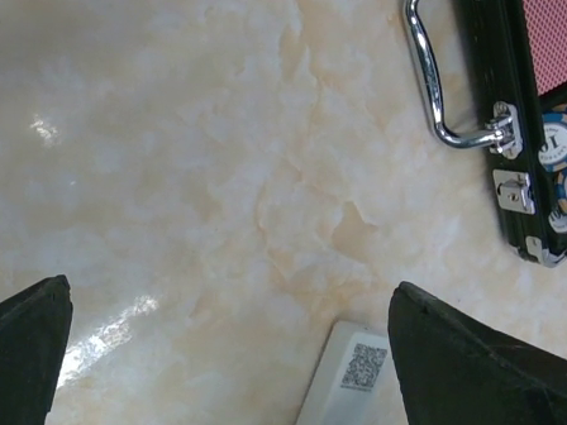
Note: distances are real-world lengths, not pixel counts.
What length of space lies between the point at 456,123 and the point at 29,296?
299mm

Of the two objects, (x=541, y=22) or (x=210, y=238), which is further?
(x=541, y=22)

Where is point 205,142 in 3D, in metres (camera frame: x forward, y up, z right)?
(0.281, 0.036, -0.041)

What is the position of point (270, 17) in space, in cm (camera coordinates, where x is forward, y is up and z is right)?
(28.5, 10.1, -0.8)

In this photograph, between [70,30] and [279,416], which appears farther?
[279,416]

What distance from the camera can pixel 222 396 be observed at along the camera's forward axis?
31.7 cm

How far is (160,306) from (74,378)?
58 mm

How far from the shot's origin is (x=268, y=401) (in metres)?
0.33

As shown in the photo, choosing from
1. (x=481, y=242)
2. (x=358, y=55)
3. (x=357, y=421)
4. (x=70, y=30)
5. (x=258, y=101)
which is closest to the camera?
(x=70, y=30)

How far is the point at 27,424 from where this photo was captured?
0.371ft

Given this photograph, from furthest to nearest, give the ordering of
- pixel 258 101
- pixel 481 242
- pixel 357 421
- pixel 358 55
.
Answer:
pixel 481 242 → pixel 357 421 → pixel 358 55 → pixel 258 101

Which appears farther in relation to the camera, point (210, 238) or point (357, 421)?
point (357, 421)

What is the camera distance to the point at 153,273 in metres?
0.28

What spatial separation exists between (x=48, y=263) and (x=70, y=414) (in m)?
0.08

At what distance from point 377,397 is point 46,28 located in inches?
11.87

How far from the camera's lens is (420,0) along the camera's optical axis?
326 mm

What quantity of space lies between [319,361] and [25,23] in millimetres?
250

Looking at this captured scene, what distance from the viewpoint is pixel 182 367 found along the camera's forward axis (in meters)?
0.30

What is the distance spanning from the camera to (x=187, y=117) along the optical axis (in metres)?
0.27

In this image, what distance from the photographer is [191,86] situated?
27.2 cm

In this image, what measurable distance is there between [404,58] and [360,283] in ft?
0.45

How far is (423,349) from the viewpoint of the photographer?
12.5cm

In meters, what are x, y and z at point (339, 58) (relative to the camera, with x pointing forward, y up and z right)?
(0.309, 0.085, 0.030)
